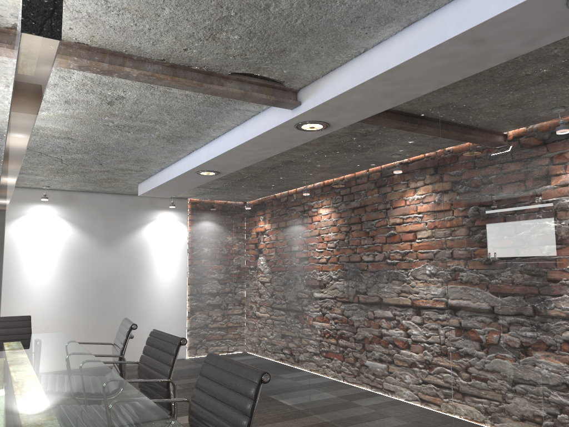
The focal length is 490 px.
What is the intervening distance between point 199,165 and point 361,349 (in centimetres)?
191

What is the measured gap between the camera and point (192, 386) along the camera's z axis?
4996mm

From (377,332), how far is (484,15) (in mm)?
2262

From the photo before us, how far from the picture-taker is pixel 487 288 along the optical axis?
8.76ft

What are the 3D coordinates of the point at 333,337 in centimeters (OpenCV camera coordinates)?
(38, 96, 382)

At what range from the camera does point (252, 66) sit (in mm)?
2395

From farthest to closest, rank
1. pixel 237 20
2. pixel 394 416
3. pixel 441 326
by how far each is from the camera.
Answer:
pixel 394 416 → pixel 441 326 → pixel 237 20

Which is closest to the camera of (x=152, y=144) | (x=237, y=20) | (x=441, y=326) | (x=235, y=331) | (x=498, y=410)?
(x=237, y=20)

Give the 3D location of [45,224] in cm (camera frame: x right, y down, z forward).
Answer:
(-284, 13, 586)

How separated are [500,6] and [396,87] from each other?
70 cm

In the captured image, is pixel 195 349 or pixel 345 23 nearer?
pixel 345 23

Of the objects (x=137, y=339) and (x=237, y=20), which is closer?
(x=237, y=20)

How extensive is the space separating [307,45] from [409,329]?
6.24 ft

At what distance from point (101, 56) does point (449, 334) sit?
2362 millimetres

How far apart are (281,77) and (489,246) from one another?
1.43 m

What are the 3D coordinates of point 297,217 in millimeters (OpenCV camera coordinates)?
(111, 37, 4357)

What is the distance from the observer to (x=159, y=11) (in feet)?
6.15

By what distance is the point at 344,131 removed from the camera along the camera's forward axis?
11.6 ft

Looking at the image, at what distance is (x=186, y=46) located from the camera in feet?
7.14

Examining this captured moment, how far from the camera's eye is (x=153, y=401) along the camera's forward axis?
75.3 inches

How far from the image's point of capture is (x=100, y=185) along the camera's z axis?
5704 millimetres

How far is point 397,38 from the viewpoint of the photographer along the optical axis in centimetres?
207

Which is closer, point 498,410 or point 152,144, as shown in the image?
point 498,410
